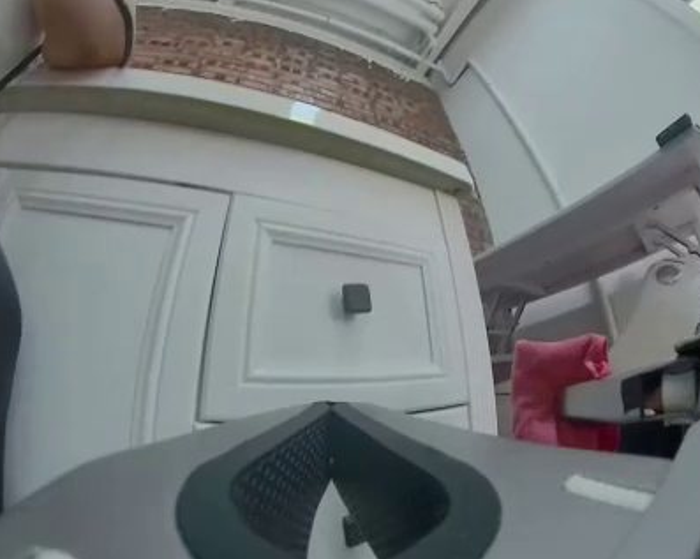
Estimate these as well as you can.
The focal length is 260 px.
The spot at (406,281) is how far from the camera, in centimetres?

32.3 centimeters.

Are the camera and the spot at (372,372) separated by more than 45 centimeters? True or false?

False.

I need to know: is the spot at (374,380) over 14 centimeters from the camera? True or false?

True.

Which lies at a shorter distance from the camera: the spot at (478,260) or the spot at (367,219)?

The spot at (367,219).

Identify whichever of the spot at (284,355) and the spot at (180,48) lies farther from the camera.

The spot at (180,48).

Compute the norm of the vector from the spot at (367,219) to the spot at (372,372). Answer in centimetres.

18.3 centimeters.

